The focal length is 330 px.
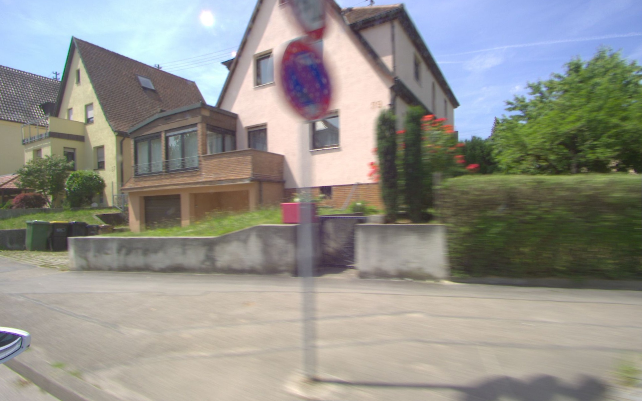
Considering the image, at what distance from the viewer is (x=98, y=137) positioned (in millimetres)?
20174

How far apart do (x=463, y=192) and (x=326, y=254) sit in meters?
3.04

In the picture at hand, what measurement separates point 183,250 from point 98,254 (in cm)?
196

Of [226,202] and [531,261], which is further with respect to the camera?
[226,202]

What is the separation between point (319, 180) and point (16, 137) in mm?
29921

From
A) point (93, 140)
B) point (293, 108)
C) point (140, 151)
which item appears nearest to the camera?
point (293, 108)

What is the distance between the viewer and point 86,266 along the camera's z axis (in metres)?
6.91

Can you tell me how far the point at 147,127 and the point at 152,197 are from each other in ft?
9.75

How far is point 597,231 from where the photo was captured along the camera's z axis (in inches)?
196

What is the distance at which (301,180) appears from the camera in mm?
12545

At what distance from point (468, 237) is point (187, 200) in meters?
11.3

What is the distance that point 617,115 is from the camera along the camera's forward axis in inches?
466

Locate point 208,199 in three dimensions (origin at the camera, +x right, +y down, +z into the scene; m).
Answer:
(-4.90, -0.30, 14.25)

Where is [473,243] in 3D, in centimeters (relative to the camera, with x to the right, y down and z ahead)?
(246, 57, 530)

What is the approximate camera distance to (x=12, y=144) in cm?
2710

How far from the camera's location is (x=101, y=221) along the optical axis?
47.3 feet

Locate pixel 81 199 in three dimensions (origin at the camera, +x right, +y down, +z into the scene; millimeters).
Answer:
(-14187, -403, 19367)

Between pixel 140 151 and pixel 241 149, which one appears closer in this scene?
pixel 241 149

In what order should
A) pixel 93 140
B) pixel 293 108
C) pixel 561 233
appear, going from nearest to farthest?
pixel 293 108 → pixel 561 233 → pixel 93 140

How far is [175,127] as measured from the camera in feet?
44.3

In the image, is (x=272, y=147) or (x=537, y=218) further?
(x=272, y=147)

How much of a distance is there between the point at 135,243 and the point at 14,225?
9055 mm

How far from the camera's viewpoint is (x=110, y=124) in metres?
19.5
